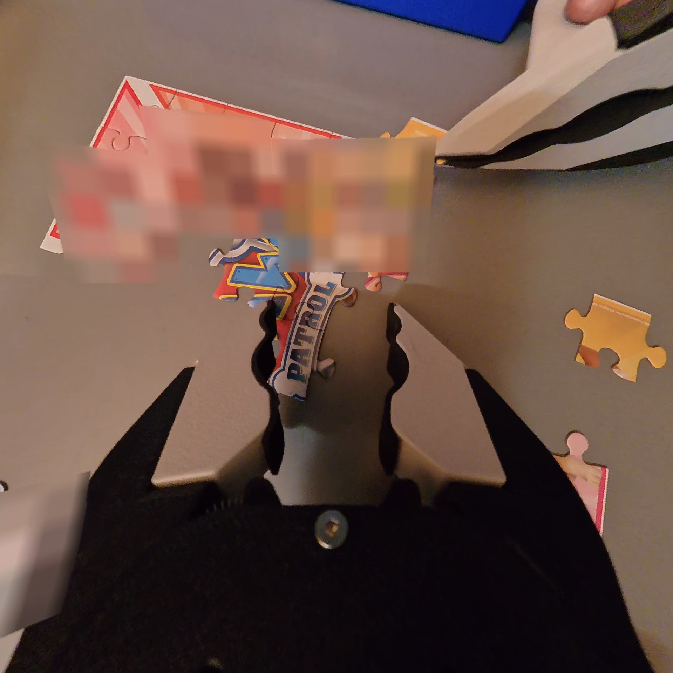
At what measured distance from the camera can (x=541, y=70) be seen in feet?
0.346

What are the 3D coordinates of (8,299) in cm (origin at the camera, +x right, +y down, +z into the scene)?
(-17.6, -2.0, 15.2)

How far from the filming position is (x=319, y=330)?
0.498ft

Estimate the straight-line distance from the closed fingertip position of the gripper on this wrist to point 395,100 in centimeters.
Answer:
13.7

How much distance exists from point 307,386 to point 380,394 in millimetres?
38

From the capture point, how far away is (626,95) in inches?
4.60

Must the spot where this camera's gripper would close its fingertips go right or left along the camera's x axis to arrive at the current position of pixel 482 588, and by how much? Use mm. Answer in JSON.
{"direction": "right", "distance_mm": 23}

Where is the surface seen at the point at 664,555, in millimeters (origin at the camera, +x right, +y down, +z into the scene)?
(157, 105, 135)

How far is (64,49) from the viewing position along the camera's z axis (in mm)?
176

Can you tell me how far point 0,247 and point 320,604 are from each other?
0.767 feet

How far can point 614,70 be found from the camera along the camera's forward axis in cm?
9.6

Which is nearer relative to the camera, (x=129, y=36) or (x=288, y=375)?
(x=288, y=375)

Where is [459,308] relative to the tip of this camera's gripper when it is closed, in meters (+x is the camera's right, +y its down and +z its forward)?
(0.067, -0.001, 0.002)

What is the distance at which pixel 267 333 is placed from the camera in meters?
0.108

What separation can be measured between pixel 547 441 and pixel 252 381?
150 mm

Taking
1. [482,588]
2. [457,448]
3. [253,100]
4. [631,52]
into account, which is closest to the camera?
[482,588]

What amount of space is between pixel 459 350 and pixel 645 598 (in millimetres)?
141

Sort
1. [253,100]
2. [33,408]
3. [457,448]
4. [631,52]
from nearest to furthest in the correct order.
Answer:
[457,448] < [631,52] < [33,408] < [253,100]

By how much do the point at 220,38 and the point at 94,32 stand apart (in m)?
0.080

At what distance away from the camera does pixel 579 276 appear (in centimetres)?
15.7

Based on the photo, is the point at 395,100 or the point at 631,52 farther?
the point at 395,100

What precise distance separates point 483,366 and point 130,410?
0.604 ft

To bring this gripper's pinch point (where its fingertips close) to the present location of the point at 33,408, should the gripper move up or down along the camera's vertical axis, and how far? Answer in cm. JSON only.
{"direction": "down", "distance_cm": 5.1}

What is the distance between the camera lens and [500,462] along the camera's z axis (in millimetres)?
65

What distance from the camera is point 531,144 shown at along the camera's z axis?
13.0 centimetres

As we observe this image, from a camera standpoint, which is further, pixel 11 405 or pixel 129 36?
pixel 129 36

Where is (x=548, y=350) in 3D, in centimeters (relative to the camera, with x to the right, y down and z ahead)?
(11.3, 0.7, 15.1)
